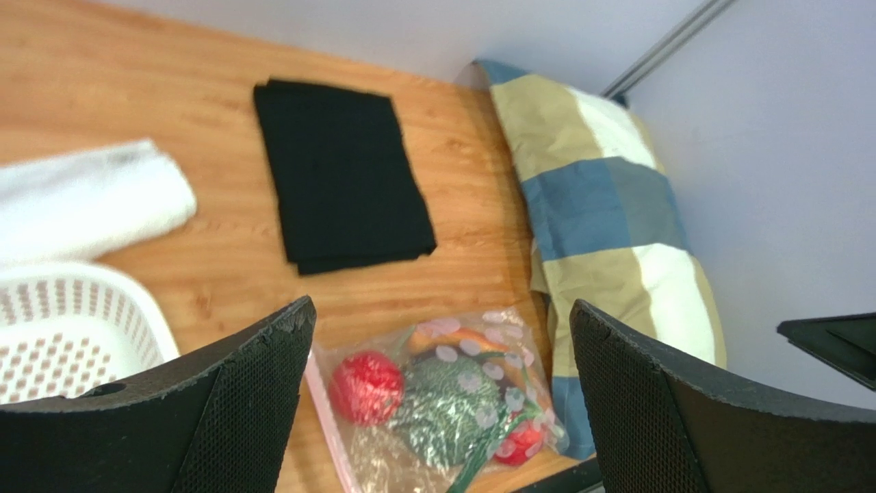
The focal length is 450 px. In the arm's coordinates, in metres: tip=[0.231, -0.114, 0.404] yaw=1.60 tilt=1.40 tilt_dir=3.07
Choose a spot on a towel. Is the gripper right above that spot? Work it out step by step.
Towel: at (92, 200)
Where the gripper would land: (252, 430)
Gap right in the picture ≈ -0.192 m
Gap up in the picture ≈ 0.185 m
Picture right, in the arm's axes = (cos(yaw), sin(yaw)) = (cos(1.60), sin(1.60)) = (-0.029, 1.000)
Picture up, in the arm's axes = (-sin(yaw), cos(yaw)) = (-1.000, -0.029)
Move = gap right × picture right + gap up × picture up = -0.192 × (-0.029, 1.000) + 0.185 × (-1.000, -0.029) = (-0.179, -0.197) m
New position = tip + move = (0.231, -0.114) + (-0.179, -0.197) = (0.052, -0.311) m
Distance to move = √((-0.179)² + (-0.197)²) = 0.266 m
Lined up (within 0.02 m)? 0.266 ≥ 0.02, so no
